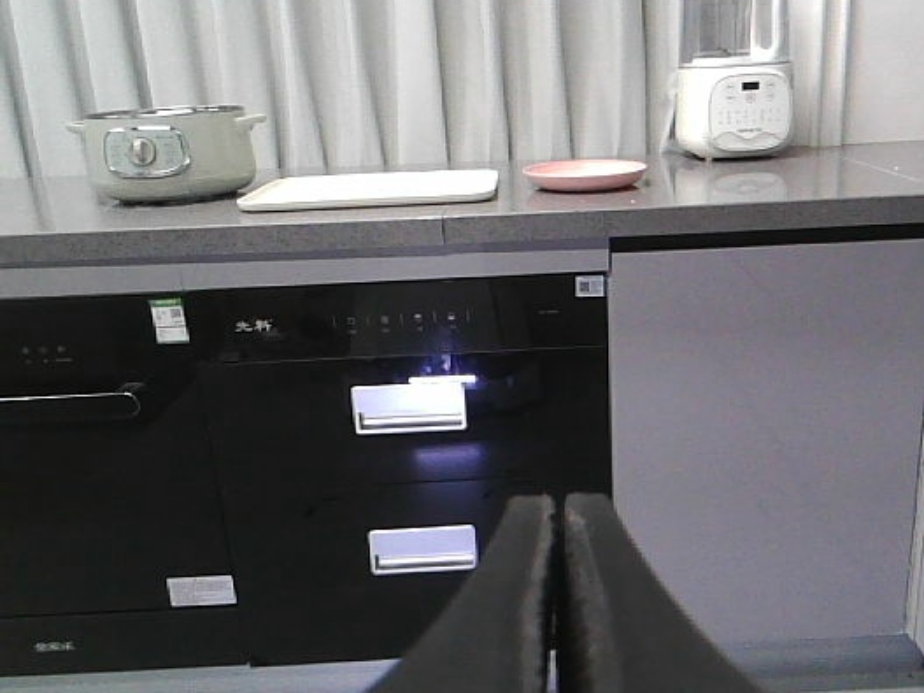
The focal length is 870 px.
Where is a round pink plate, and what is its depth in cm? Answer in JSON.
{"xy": [563, 176], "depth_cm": 129.2}
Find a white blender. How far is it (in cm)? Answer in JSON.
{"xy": [733, 106], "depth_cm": 153.5}
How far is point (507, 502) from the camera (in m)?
1.32
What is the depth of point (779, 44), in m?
1.55
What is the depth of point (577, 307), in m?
1.22
